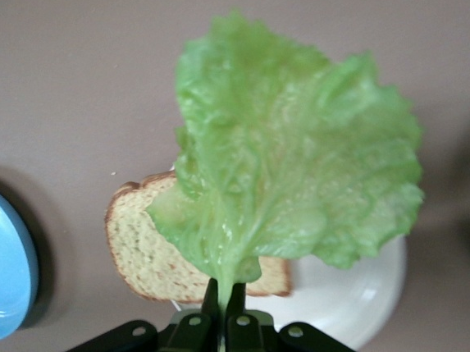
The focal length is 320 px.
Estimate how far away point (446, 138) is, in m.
0.216
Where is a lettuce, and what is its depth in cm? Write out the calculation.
Location: (298, 165)
Edge pixels: (180, 148), (422, 198)
Apparent span = √((422 - 180)² + (198 - 148)²) = 247 px
Physical span ≈ 10.2 cm
Depth = focal length · physical span / apparent span = 320 · 10.2 / 247 = 13.2 cm
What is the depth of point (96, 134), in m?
0.305
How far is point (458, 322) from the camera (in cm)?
23.6
